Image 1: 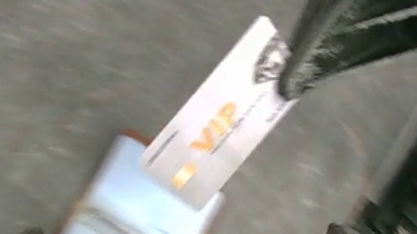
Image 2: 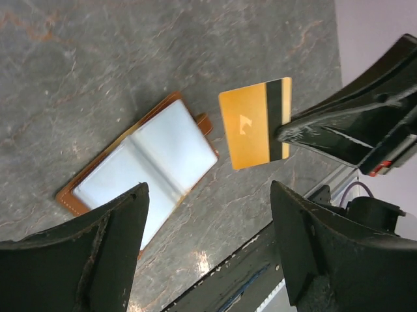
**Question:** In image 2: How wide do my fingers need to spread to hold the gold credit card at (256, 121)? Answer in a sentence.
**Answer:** Side to side, the width of the gold credit card at (256, 121) is about 0.05 meters.

